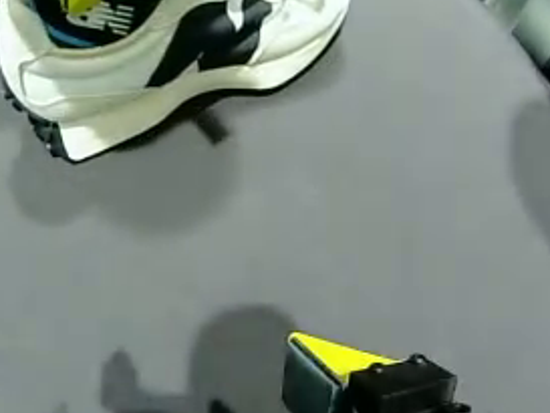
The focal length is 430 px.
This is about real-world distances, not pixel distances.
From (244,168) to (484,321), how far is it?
0.693ft

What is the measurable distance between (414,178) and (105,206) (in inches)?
8.82

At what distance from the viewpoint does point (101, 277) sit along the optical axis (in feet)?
0.824

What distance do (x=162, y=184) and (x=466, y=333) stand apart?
9.51 inches

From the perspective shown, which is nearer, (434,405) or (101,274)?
(434,405)

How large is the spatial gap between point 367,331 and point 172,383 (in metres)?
0.126

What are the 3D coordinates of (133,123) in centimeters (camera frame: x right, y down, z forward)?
(-9.6, -5.7, 27.9)

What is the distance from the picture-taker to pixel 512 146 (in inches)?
13.42

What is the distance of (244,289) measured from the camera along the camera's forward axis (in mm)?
264

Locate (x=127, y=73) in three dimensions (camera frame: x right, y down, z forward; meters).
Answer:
(-0.084, -0.079, 0.232)

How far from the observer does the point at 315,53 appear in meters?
0.322

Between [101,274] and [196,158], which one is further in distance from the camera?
[196,158]

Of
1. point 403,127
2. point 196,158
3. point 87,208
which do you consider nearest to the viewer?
point 87,208

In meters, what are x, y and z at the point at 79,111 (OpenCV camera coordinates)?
(-0.120, -0.060, 0.241)

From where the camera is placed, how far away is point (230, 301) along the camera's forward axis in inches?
10.22

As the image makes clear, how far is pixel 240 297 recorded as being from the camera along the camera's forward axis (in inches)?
10.29

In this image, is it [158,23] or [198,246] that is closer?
[158,23]

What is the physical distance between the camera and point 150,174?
0.926ft

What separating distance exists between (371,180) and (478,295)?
119 mm

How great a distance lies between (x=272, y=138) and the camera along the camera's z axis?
0.306 metres

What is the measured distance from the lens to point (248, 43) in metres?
0.281

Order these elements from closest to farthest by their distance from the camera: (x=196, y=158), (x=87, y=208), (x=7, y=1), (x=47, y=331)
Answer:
(x=7, y=1) < (x=47, y=331) < (x=87, y=208) < (x=196, y=158)
